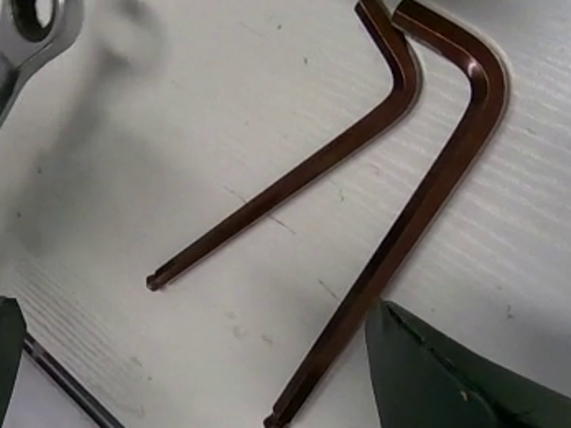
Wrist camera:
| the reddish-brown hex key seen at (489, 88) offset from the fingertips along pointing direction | 3.1 inches |
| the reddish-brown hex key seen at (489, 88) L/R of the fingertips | Right |
